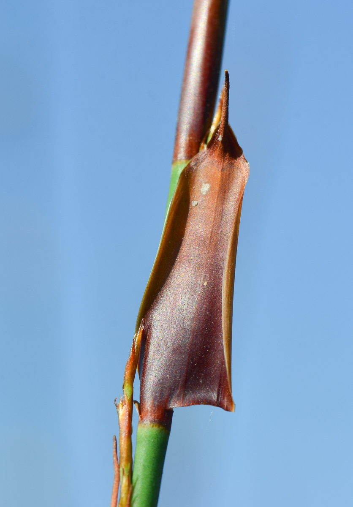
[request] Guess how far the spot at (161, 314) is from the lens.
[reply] 5.9 centimeters
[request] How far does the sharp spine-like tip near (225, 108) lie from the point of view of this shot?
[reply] 5.9 centimeters
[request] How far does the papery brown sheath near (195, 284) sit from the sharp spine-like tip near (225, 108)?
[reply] 1.4 centimeters
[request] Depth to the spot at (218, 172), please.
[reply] 6.2 centimeters
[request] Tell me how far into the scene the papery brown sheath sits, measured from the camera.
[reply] 6.0 centimeters
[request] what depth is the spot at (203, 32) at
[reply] 6.5 centimeters
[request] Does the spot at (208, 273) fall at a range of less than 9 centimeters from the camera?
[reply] Yes
